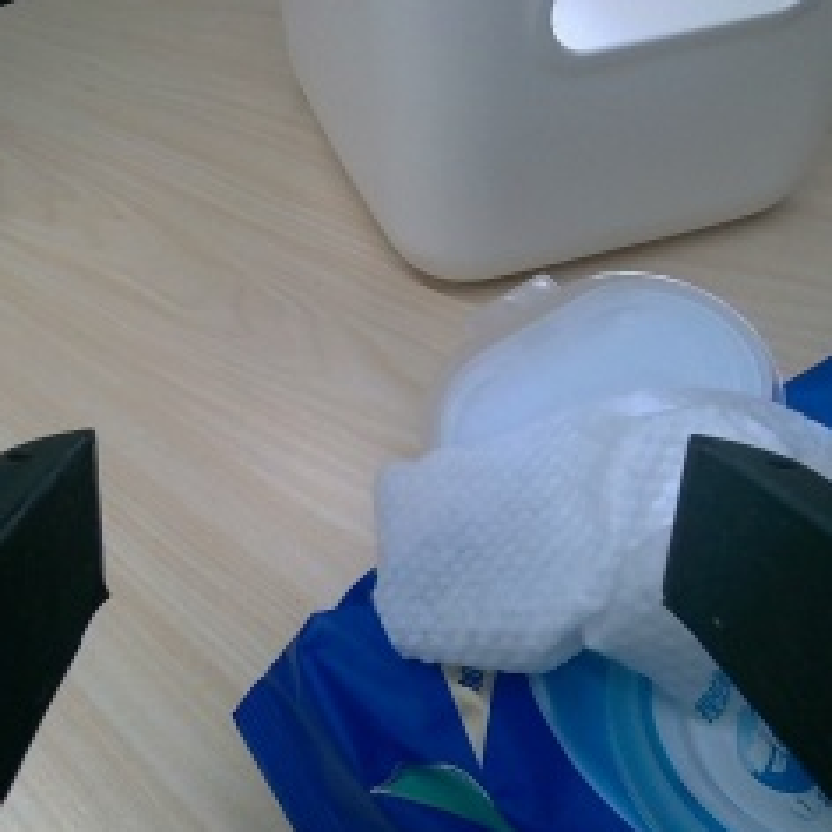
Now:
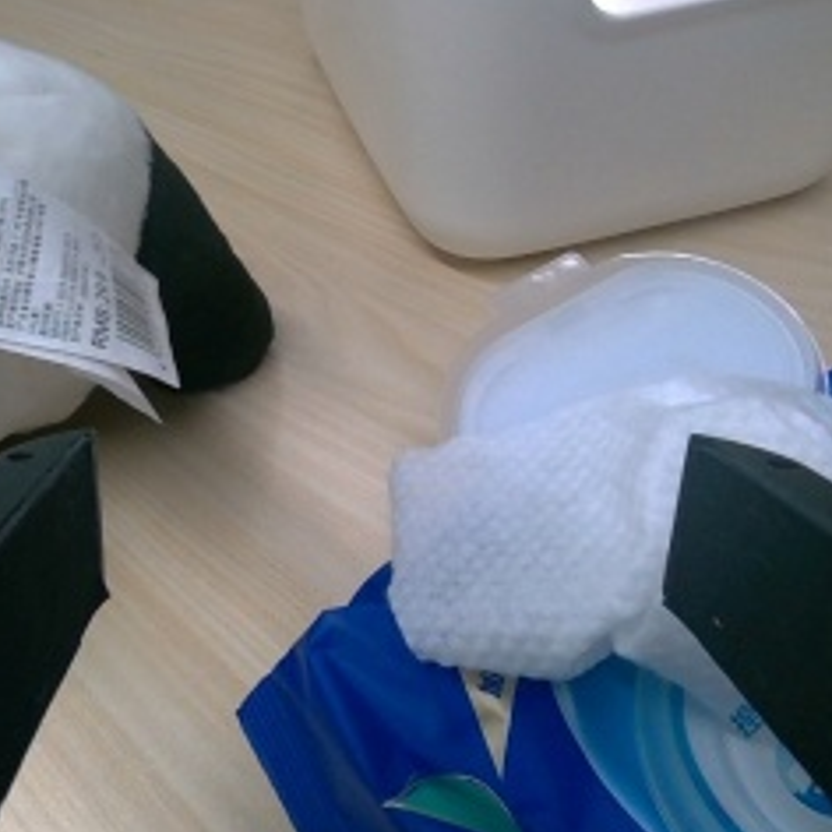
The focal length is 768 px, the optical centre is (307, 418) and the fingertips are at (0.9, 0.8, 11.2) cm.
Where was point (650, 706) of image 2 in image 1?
[620, 696]
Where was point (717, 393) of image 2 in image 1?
[678, 403]
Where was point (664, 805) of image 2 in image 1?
[633, 788]
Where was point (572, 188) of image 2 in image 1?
[544, 213]
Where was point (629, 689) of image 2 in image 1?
[601, 680]
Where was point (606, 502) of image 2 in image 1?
[576, 506]
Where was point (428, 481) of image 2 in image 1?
[410, 491]
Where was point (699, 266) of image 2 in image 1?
[662, 284]
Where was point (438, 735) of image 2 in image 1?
[423, 727]
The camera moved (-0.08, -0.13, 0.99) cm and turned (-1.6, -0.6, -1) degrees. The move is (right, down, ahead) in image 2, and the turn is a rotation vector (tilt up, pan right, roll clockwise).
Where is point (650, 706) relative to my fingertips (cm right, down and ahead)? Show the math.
Match in image 1: (620, 696)
Lens distortion: small
With the camera's turn undone = (620, 696) rotated by (1.6, 0.6, 1) degrees = (622, 679)
Shift in x = 622 - 650 = -28 px
Pixels from centre = 622 - 307 = 315 px
Depth = (focal length * move right - pixels from centre * move ahead) / shift = (768 * (-0.08) - 315 * 0.99) / (-28) = (-61.44 - 311.85) / (-28) = -373.29 / (-28) = 13.3 cm
Right of the camera = (x - centre x) * depth / focal length = (650 - 307) * 13.3 / 768 = 5.9 cm
Down from the camera = (y - centre y) * depth / focal length = (706 - 418) * 13.3 / 768 = 5.0 cm
Offset = (right, down, depth) - fingertips = (5.9, 5.0, 13.3) - (0.9, 0.8, 11.2) = (5.0, 4.2, 2.1) cm
Would closing now pinch that exact spot? no
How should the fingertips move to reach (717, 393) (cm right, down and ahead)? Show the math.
Match in image 1: (678, 403)
Lens distortion: small
With the camera's turn undone = (678, 403) rotated by (1.6, 0.6, 1) degrees = (689, 388)
Shift in x = 689 - 717 = -28 px
Pixels from centre = 689 - 307 = 382 px
Depth = (focal length * move right - pixels from centre * move ahead) / shift = (768 * (-0.08) - 382 * 0.99) / (-28) = (-61.44 - 378.18) / (-28) = -439.62 / (-28) = 15.7 cm
Right of the camera = (x - centre x) * depth / focal length = (717 - 307) * 15.7 / 768 = 8.4 cm
Down from the camera = (y - centre y) * depth / focal length = (393 - 418) * 15.7 / 768 = -0.5 cm
Offset = (right, down, depth) - fingertips = (8.4, -0.5, 15.7) - (0.9, 0.8, 11.2) = (7.5, -1.3, 4.5) cm
Would closing now pinch that exact spot? no
